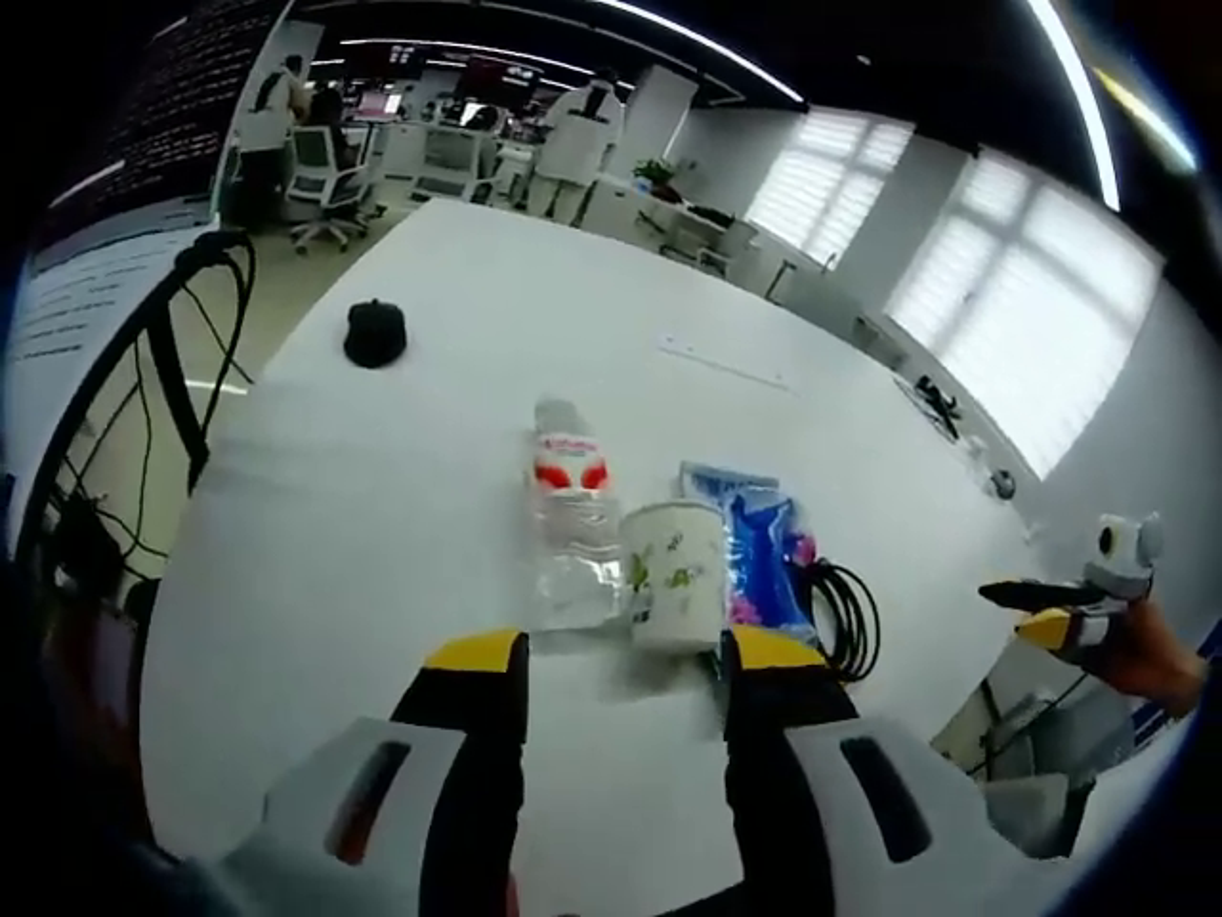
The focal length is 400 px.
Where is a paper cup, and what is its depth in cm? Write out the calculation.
Pixel: (673, 543)
Endpoints: (625, 576), (726, 576)
Size in pixels = 726 - 625 = 101 px
Real size: about 5.9 cm
Depth = focal length * real size / size in pixels = 400 * 5.9 / 101 = 23.4 cm
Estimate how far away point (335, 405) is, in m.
0.262
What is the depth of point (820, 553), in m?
0.372
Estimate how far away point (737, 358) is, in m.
0.661
